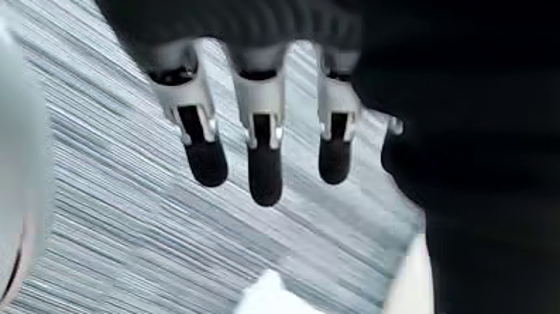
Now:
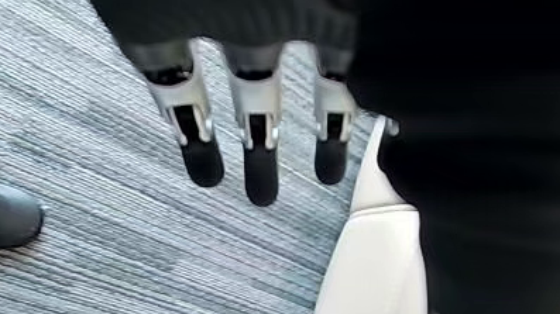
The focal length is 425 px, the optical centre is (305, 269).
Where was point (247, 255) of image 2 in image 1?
[336, 259]
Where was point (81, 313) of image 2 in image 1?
[215, 288]
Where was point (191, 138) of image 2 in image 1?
on the gripper
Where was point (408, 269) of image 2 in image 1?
hidden
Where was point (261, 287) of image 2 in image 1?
[344, 286]
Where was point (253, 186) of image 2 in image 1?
on the gripper
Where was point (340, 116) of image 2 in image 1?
on the gripper
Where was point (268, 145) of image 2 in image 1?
on the gripper
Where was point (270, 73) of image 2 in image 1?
on the gripper
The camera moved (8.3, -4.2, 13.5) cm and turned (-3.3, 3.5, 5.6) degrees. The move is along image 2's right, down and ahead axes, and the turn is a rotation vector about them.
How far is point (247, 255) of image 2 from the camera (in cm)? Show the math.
In image 1: (336, 259)
Lens distortion: small
Without the rotation = (336, 259) rotated by (3.3, -3.5, -5.6) degrees = (308, 233)
Shift in x = 308 - 247 = 61 px
Pixels from centre = 308 - 305 = 3 px
Depth = (focal length · move right - pixels from centre · move ahead) / shift = (425 · 8.3 - 3 · 13.5) / 61 = (3527.5 - 40.5) / 61 = 3487 / 61 = 57.2 cm
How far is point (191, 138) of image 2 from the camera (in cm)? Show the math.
In image 1: it moves with the camera, so can't triangulate
Estimated depth ≈ 15.7 cm
